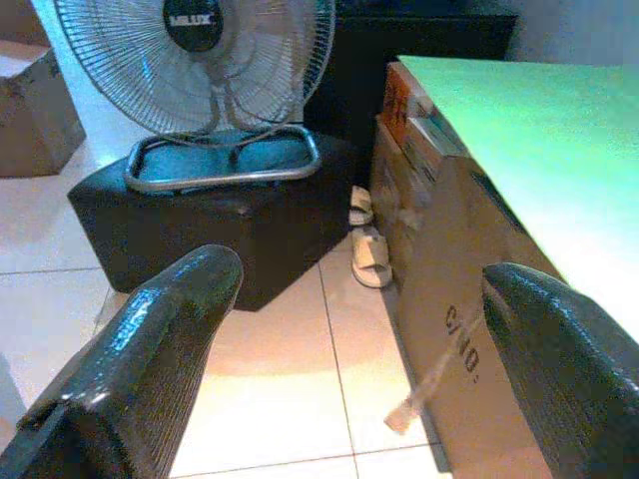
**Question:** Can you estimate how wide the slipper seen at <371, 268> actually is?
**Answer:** 0.088 metres

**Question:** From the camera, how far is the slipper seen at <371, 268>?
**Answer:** 1.019 metres

